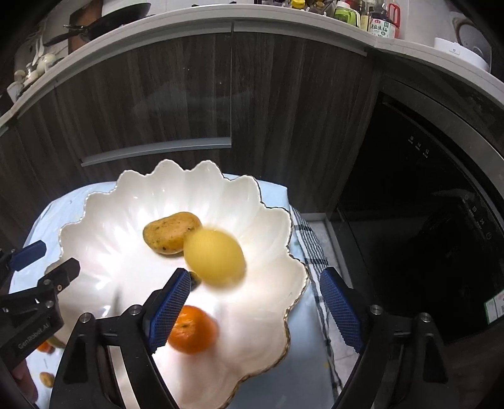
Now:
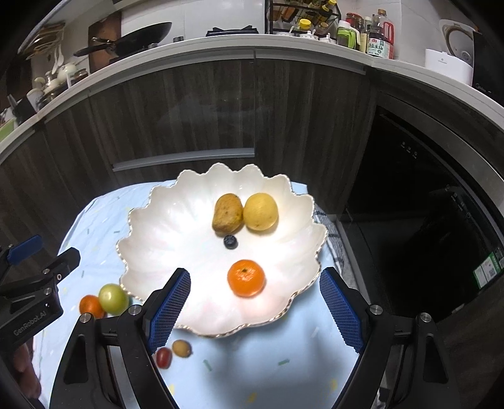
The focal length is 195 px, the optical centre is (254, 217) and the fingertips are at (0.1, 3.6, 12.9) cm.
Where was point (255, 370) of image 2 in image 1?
out of view
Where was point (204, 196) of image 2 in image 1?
[150, 204]
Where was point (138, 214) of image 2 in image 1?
[68, 231]
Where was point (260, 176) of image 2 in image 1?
[219, 176]
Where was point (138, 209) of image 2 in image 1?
[70, 224]
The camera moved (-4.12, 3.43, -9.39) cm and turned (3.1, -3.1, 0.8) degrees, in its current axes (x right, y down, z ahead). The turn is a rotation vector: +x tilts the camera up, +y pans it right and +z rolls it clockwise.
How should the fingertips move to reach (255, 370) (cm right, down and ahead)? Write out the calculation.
Match in image 1: out of view, so can't triangulate
Depth ≈ 17.2 cm
Right of the camera ≈ 0.1 cm
Down from the camera ≈ 17.6 cm
From the fingertips = (right, down, depth) − fingertips = (0.1, 17.6, 17.2) − (0.1, 3.6, 12.9) = (0.0, 14.0, 4.3) cm
If I closed now, would that point be between the fingertips? no
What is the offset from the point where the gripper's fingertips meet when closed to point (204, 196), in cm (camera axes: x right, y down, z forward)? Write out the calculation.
Match in image 1: (150, 204)
Lens distortion: too large to triangulate
Depth ≈ 34.2 cm
Right of the camera ≈ -9.1 cm
Down from the camera ≈ -3.7 cm
From the fingertips = (right, down, depth) − fingertips = (-9.1, -3.7, 34.2) − (0.1, 3.6, 12.9) = (-9.2, -7.3, 21.3) cm
If I closed now, would that point be between the fingertips? no
